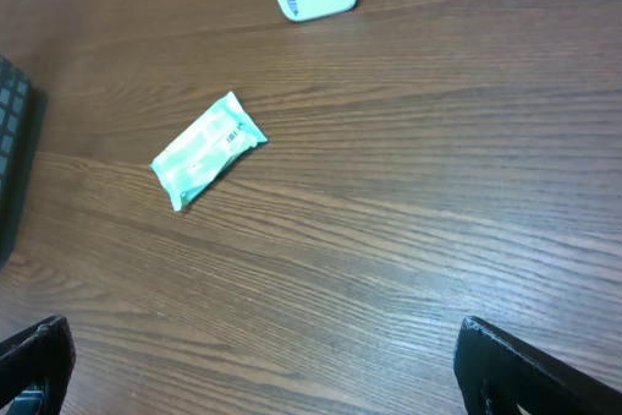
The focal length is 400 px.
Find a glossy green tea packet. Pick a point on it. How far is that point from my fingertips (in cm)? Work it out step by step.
Where the fingertips would meet: pixel (260, 338), depth ≈ 9.5 cm
Glossy green tea packet: pixel (223, 134), depth ≈ 44.7 cm
Ahead = object depth − fingertip depth = 44.7 − 9.5 = 35.2 cm
Right of the fingertips ≈ -4.3 cm
Down from the fingertips ≈ -10.1 cm
Distance = √(ahead² + right² + down²) = √(35.2² + (-4.3)² + (-10.1)²) = 36.9 cm
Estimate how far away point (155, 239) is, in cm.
46.6
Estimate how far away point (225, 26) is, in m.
0.55
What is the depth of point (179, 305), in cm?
41.8
